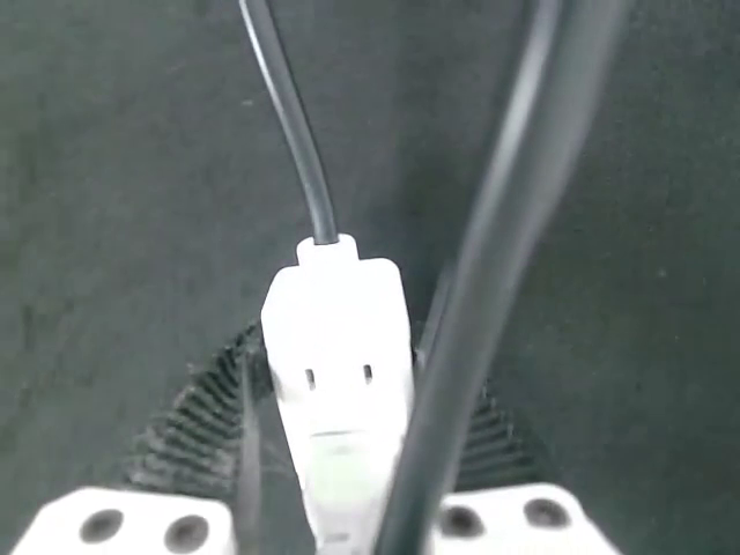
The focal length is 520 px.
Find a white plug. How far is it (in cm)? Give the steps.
Location: (335, 315)
Endpoints: (279, 404), (411, 383)
Apparent size = √((411 - 279)² + (404 - 383)²) = 134 px
Physical size ≈ 2.9 cm
Depth = focal length × physical size / apparent size = 520 × 2.9 / 134 = 11.3 cm
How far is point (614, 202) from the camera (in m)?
0.143
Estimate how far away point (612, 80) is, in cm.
13.8
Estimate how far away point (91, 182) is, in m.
0.150
